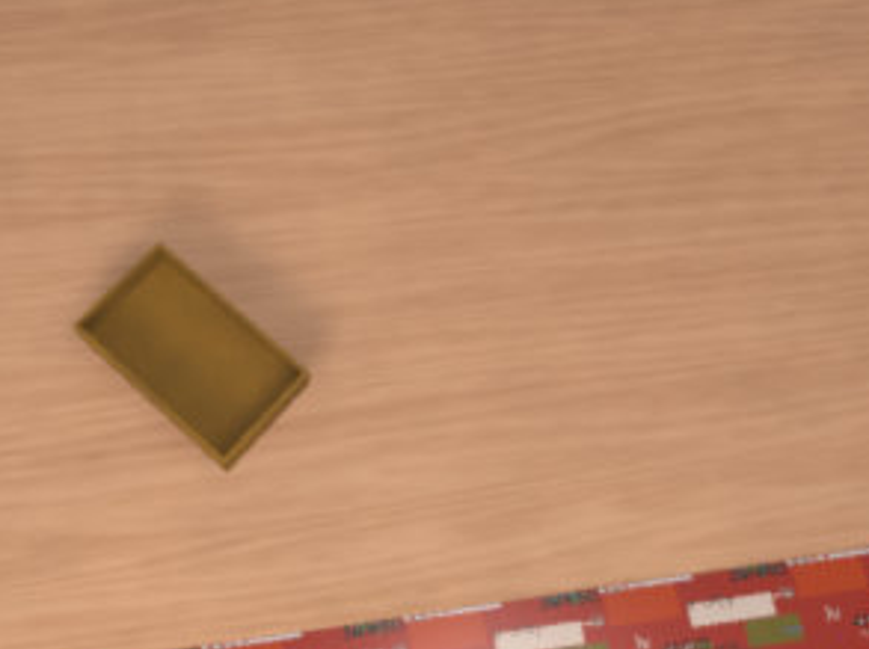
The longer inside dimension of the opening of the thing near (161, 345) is 12.4 centimeters.
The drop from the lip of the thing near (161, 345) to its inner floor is 2.3 centimeters.
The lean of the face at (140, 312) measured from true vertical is 89 degrees.
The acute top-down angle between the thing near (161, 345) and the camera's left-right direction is 40 degrees.
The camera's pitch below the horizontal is 72 degrees.
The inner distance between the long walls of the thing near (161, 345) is 7.0 centimeters.
